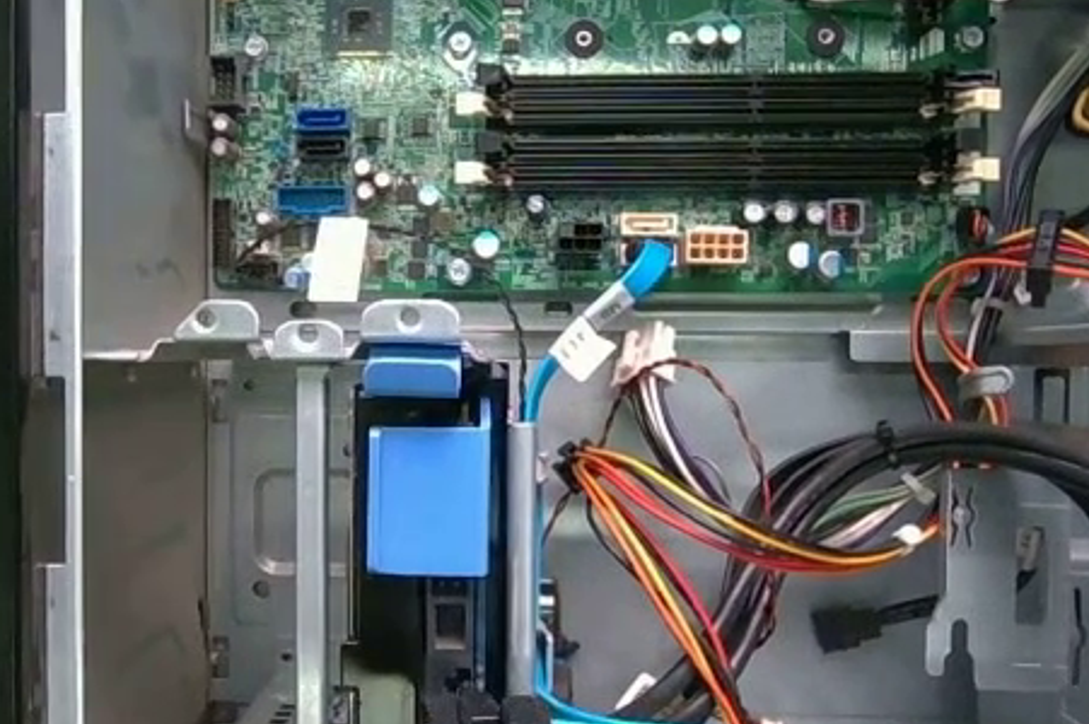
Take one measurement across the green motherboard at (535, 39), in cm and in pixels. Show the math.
True span ≈ 24.3 cm
Edge pixels: (213, 39), (988, 39)
Span in the image = 988 - 213 = 775 px
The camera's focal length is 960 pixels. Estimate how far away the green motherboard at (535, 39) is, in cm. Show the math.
Distance from the camera = focal length · true span / span in the image = 960 · 24.3 / 775 = 30.1 cm
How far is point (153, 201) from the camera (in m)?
0.270
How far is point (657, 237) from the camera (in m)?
0.296
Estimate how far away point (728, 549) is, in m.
0.242
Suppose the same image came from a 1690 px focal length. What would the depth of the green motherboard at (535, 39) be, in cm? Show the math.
Distance from the camera = focal length · true span / span in the image = 1690 · 24.3 / 775 = 53.0 cm
